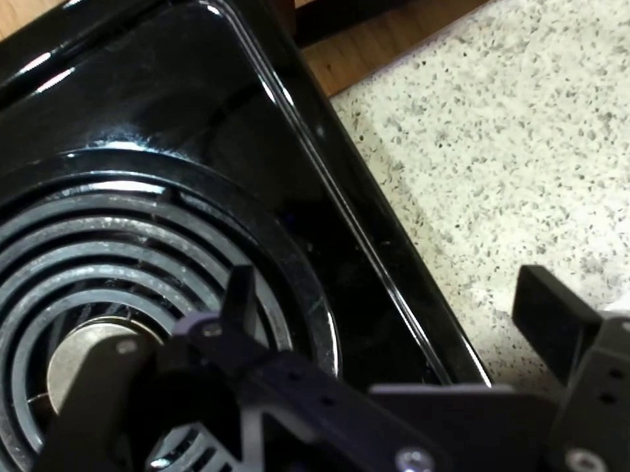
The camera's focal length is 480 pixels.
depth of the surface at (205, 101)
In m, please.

0.243

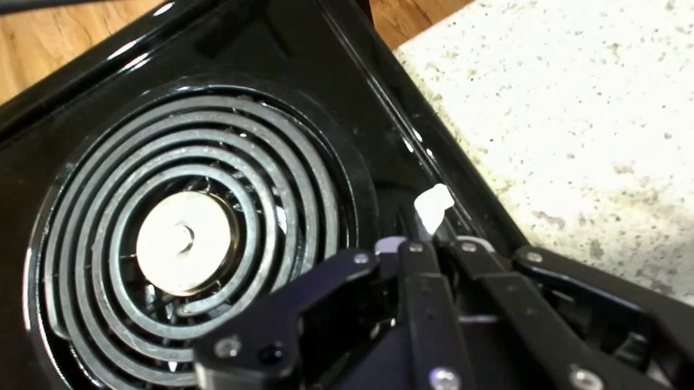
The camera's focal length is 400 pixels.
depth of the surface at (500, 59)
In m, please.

0.299

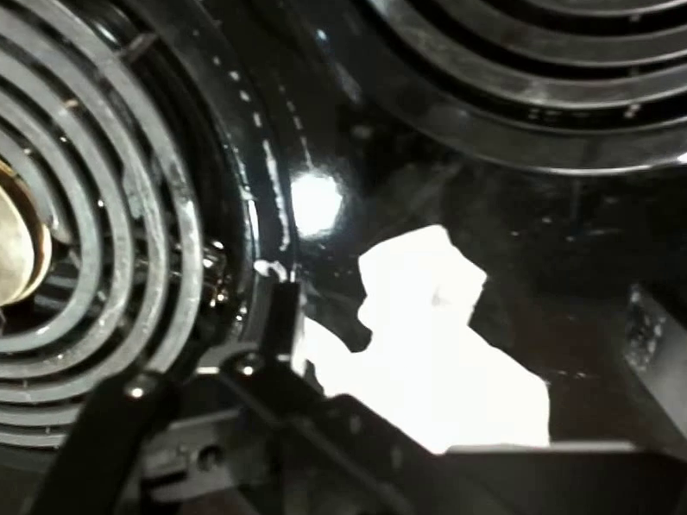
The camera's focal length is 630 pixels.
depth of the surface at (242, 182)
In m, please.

0.207

